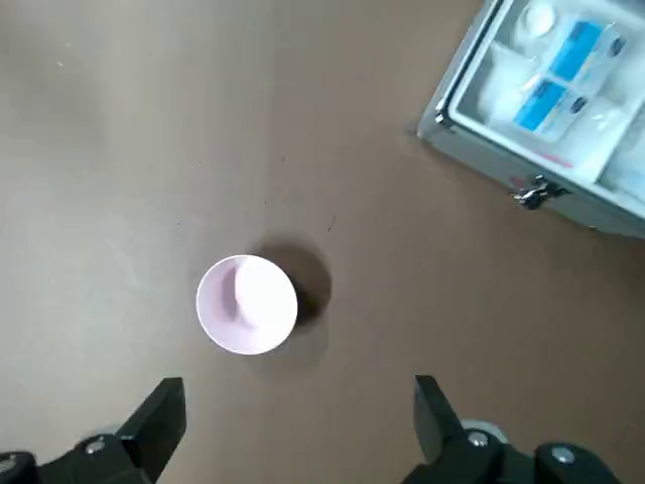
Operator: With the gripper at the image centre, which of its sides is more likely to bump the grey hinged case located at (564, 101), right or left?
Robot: Right.
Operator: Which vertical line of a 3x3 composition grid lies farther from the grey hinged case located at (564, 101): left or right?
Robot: Left.
